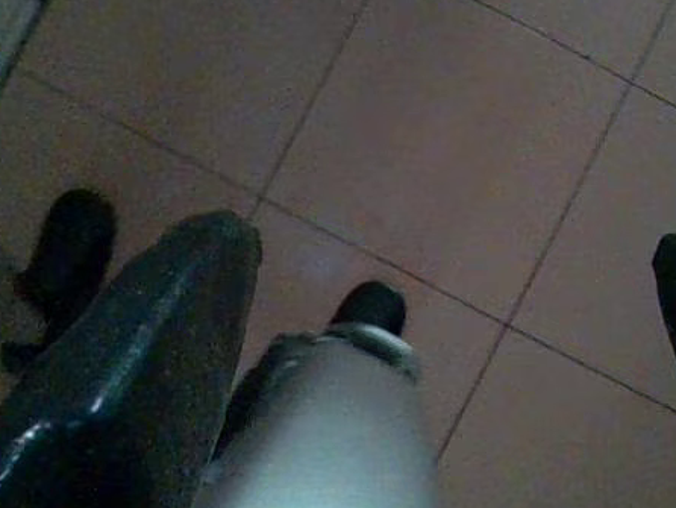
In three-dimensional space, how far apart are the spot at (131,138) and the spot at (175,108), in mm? They're about 55 mm apart.
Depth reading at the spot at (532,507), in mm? Its depth is about 672 mm.
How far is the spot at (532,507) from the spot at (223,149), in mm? roughly 505 mm
